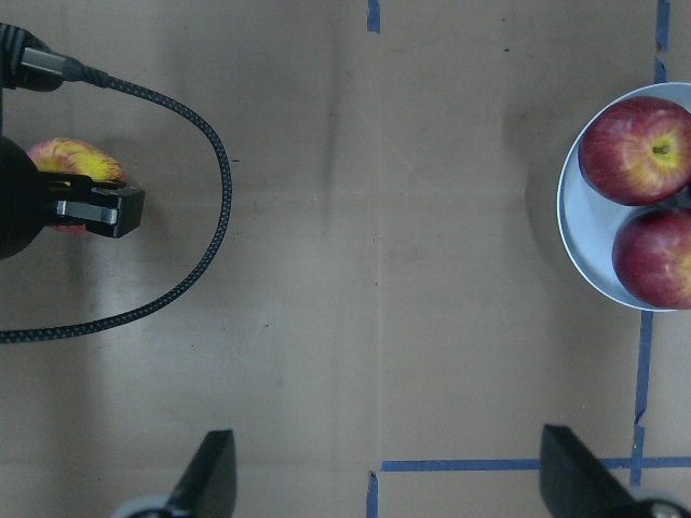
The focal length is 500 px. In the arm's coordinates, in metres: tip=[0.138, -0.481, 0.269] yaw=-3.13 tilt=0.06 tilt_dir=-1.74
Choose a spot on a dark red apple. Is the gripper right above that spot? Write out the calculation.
Dark red apple: at (634, 150)
Going straight down, the gripper lands at: (361, 313)
Gap right in the picture ≈ 0.191 m
Gap up in the picture ≈ 0.123 m
Picture right, in the arm's axes = (cos(yaw), sin(yaw)) = (cos(-3.13), sin(-3.13)) = (-1.000, -0.012)
Picture up, in the arm's axes = (-sin(yaw), cos(yaw)) = (0.012, -1.000)
Move = gap right · picture right + gap up · picture up = 0.191 · (-1.000, -0.012) + 0.123 · (0.012, -1.000) = (-0.190, -0.125) m
Goal = tip + move = (0.138, -0.481) + (-0.190, -0.125) = (-0.052, -0.606) m
Distance to move = √((-0.190)² + (-0.125)²) = 0.227 m
Lined up (within 0.02 m)? 0.227 ≥ 0.02, so no
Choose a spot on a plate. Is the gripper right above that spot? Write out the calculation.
Plate: at (591, 220)
Going straight down, the gripper lands at: (361, 313)
Gap right in the picture ≈ 0.191 m
Gap up in the picture ≈ 0.076 m
Picture right, in the arm's axes = (cos(yaw), sin(yaw)) = (cos(-3.13), sin(-3.13)) = (-1.000, -0.012)
Picture up, in the arm's axes = (-sin(yaw), cos(yaw)) = (0.012, -1.000)
Move = gap right · picture right + gap up · picture up = 0.191 · (-1.000, -0.012) + 0.076 · (0.012, -1.000) = (-0.190, -0.078) m
Goal = tip + move = (0.138, -0.481) + (-0.190, -0.078) = (-0.052, -0.559) m
Distance to move = √((-0.190)² + (-0.078)²) = 0.205 m
Lined up (within 0.02 m)? 0.205 ≥ 0.02, so no
